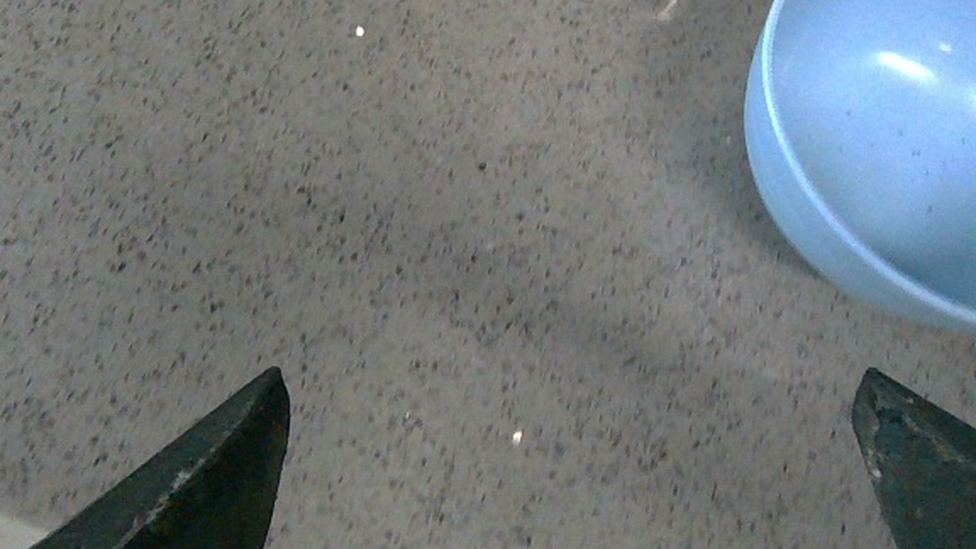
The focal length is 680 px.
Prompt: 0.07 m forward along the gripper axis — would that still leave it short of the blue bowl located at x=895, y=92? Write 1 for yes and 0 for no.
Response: 1

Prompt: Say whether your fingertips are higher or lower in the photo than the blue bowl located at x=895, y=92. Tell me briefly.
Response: In the photo, the fingertips appear lower than the blue bowl located at x=895, y=92.

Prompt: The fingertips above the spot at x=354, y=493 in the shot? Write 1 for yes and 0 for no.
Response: 1.

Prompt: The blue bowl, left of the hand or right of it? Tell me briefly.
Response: Right, that's it.

